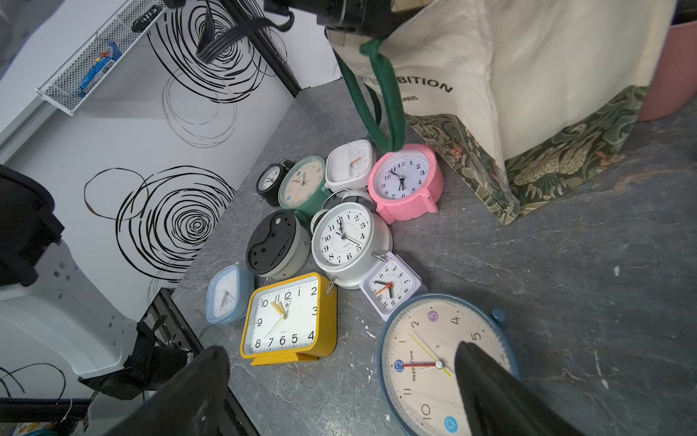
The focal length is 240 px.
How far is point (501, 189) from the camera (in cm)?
24.9
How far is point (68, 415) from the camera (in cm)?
57.5
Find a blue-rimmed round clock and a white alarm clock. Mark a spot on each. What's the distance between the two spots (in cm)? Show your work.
Blue-rimmed round clock: pixel (434, 321), depth ≈ 24.8 cm
White alarm clock: pixel (390, 283), depth ≈ 29.5 cm
Offset in the image plane ≈ 4.2 cm
Depth offset = 29.5 - 24.8 = 4.7 cm
Straight-line distance = sqrt(offset in the image plane^2 + depth offset^2) = sqrt(4.2^2 + 4.7^2) = 6.3 cm
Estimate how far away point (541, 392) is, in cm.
20.5
